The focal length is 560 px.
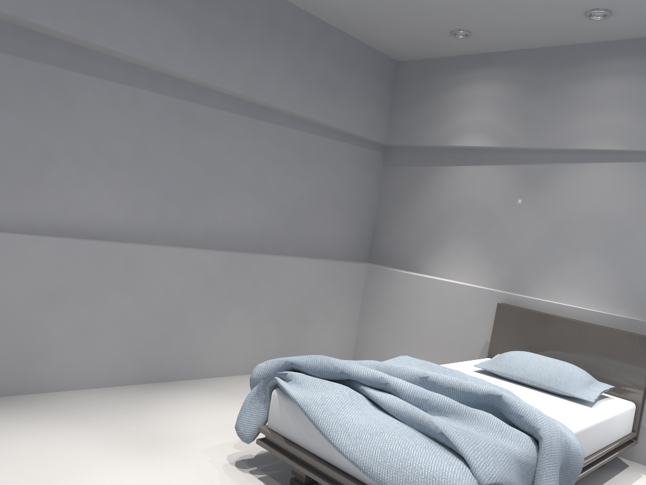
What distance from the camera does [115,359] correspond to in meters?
3.48

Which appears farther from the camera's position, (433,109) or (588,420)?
(433,109)

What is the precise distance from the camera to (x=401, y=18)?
404 cm

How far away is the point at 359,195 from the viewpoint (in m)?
5.06

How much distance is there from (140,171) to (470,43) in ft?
8.71

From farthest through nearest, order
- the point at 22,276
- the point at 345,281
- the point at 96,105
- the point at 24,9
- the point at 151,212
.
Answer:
the point at 345,281
the point at 151,212
the point at 96,105
the point at 22,276
the point at 24,9

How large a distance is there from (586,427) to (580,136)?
6.86ft

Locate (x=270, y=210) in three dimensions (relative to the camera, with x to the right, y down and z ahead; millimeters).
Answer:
(-409, -248, 4349)

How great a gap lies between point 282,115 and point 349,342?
202 centimetres

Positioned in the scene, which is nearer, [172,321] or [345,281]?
[172,321]

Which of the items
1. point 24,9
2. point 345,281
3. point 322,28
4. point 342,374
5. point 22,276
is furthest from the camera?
point 345,281

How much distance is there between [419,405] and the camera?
2425 mm

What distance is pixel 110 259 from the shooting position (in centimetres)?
338

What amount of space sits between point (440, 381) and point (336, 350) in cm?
223

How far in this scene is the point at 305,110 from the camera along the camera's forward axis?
4.31 m

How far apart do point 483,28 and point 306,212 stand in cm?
192

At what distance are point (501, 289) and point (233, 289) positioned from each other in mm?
2047

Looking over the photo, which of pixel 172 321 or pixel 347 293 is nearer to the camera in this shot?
pixel 172 321

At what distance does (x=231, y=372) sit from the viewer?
13.4 ft

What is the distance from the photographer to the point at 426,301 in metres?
4.55

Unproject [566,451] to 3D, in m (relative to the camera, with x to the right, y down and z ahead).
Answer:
(1.02, 0.87, 2.33)

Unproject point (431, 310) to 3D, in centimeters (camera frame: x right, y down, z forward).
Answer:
(87, 55, 452)

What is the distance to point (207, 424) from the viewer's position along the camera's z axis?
123 inches
